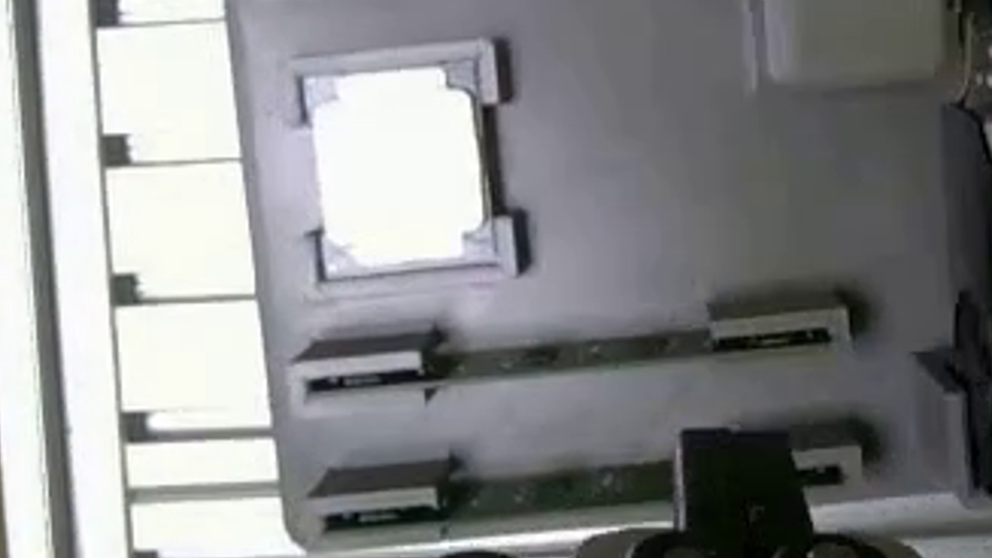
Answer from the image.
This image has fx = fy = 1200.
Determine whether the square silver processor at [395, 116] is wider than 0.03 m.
Yes.
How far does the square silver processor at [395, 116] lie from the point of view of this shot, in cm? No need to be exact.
Somewhere near 31 cm.
